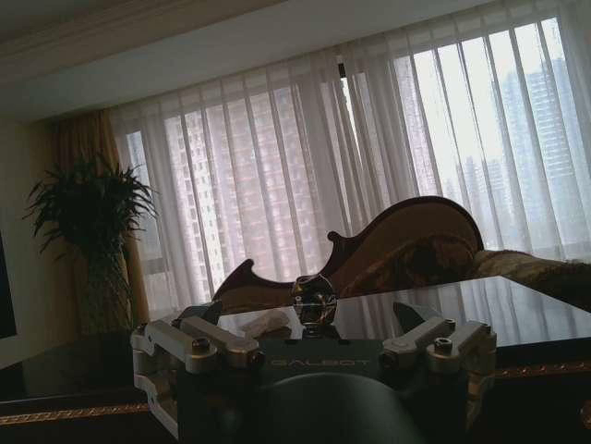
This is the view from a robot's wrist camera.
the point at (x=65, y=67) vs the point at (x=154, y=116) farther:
The point at (x=154, y=116).
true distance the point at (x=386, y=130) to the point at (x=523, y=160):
97 centimeters.
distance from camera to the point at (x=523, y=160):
251 centimeters.
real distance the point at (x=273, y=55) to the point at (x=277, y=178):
88 centimeters.
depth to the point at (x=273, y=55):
257 centimeters.
